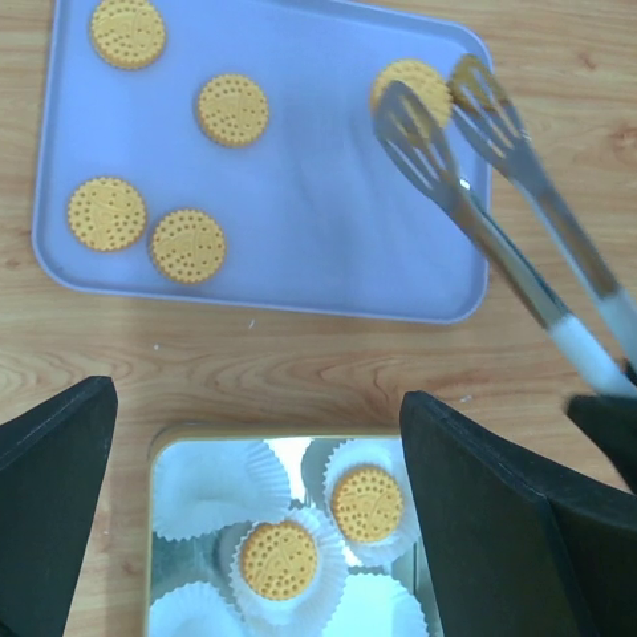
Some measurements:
Operator: left or right: gripper position relative to the cookie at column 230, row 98 in the image?
Robot: right
Operator: gripper goes 11 cm forward, fingertips short of the lilac tray at column 348, row 246?
Robot: yes
Operator: Direction check: does moving the cookie to the lilac tray at column 348, row 246 mean going left or right in the image?
Robot: right
